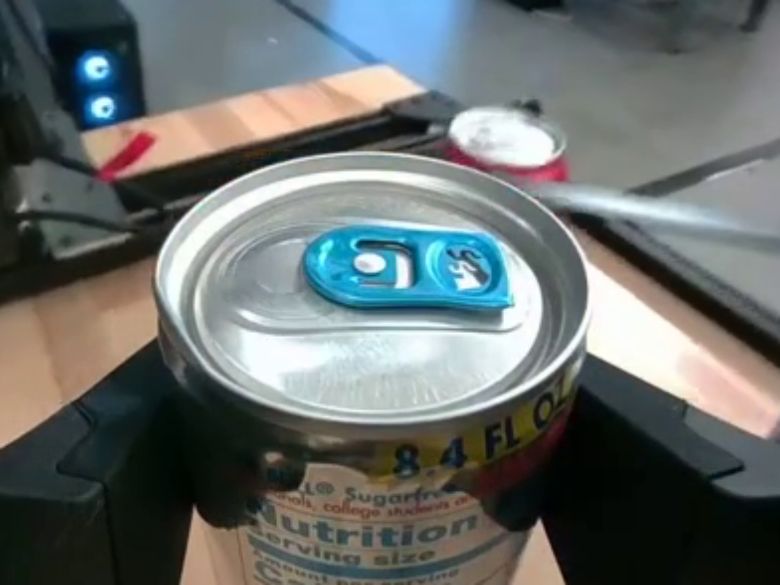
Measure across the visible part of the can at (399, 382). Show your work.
Actual size ≈ 4.5 cm
Edge pixels: (180, 382), (574, 382)
Size in pixels = 574 - 180 = 394 px
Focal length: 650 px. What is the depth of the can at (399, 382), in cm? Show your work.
Depth = focal length × actual size / size in pixels = 650 × 4.5 / 394 = 7.4 cm
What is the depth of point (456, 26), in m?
2.971
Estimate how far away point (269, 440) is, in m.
0.069
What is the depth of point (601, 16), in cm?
303.7
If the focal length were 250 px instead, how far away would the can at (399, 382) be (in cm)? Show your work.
Depth = focal length × actual size / size in pixels = 250 × 4.5 / 394 = 2.9 cm
